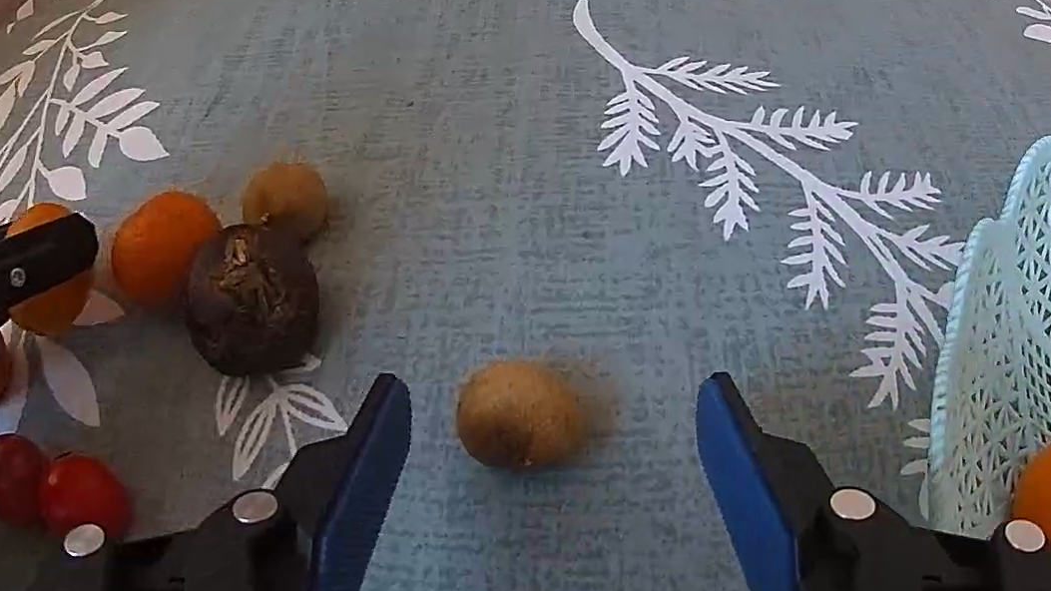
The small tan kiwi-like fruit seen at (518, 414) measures 0.028 m across.
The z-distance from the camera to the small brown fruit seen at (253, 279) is 0.145 m.
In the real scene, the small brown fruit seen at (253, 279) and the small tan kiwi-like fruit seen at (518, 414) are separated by 0.077 m, point to point.
